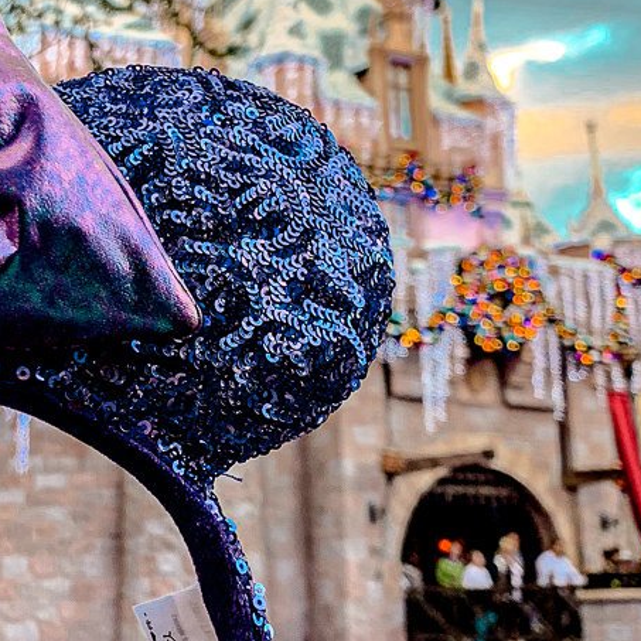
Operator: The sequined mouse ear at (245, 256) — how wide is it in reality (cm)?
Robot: 8.9 cm.
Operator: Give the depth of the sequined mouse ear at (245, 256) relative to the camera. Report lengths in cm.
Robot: 41.1 cm.
